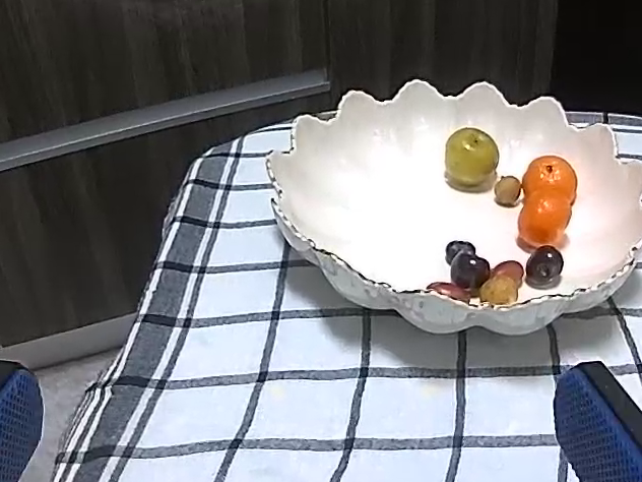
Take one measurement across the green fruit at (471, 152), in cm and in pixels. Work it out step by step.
Real size ≈ 5.4 cm
Edges: (471, 127), (471, 192)
Size in the image = 192 − 127 = 65 px
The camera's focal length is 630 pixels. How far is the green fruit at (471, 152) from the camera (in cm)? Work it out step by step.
Depth = focal length × real size ÷ size in the image = 630 × 5.4 ÷ 65 = 52.3 cm
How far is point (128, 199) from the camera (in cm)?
87.5
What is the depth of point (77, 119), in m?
0.79
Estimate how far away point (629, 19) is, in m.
0.80
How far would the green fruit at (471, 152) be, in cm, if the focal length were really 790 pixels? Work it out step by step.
Depth = focal length × real size ÷ size in the image = 790 × 5.4 ÷ 65 = 65.6 cm
